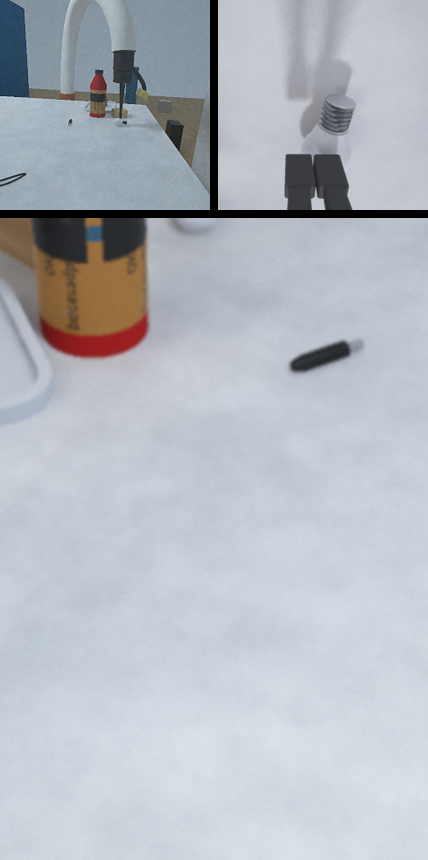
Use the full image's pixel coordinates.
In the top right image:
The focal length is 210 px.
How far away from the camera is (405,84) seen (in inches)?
4.28

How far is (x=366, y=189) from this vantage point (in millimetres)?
140

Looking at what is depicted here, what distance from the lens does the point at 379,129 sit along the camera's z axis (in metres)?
0.119

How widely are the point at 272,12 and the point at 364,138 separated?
80mm

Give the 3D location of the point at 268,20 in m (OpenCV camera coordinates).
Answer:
(-0.023, -0.035, 0.085)

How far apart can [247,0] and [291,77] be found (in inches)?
1.45

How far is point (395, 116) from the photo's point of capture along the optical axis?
0.382 feet

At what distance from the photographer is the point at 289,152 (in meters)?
0.117

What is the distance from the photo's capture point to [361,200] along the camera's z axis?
144 millimetres

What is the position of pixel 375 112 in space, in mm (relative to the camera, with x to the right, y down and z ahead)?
(27, 4, 114)

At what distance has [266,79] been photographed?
9.6 cm

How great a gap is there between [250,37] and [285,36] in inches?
0.59

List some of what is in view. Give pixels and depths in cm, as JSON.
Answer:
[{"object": "bulb", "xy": [332, 129], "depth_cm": 9.2}]

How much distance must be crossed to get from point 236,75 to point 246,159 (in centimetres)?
5.1

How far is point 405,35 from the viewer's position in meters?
0.098
